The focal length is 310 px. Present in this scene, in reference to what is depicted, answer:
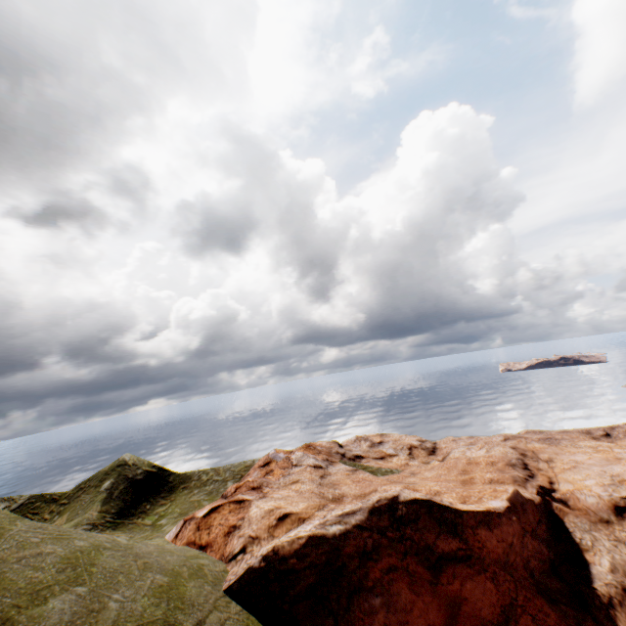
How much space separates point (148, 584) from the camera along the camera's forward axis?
461 inches

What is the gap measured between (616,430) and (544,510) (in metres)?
33.8

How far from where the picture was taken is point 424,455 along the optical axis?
39750 mm

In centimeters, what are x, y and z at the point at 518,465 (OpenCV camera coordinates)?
(2078, 1535, 3159)

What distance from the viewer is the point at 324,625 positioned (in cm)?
1342

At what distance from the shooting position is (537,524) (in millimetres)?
22125

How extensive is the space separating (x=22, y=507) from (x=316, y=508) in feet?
95.9

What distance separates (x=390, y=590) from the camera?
573 inches

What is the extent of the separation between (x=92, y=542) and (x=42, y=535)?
1809 mm

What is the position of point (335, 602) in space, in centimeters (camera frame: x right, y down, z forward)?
(98, 1291, 1398)

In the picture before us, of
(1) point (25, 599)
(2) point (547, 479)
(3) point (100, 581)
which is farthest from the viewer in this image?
(2) point (547, 479)

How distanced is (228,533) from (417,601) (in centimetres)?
995

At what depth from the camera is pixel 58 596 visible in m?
9.88

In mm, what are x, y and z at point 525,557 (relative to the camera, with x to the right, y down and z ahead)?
(12638, 14497, 18594)

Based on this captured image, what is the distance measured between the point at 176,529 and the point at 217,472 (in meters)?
11.6

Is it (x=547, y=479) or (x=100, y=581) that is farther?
(x=547, y=479)

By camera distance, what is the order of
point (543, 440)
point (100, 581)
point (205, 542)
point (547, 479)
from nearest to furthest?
1. point (100, 581)
2. point (205, 542)
3. point (547, 479)
4. point (543, 440)

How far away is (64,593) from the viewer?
1004 cm

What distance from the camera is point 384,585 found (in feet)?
48.1

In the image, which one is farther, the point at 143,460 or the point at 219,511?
the point at 143,460

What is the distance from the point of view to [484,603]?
1548 cm

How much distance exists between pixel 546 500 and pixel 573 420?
229ft

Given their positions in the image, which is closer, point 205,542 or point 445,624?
point 445,624
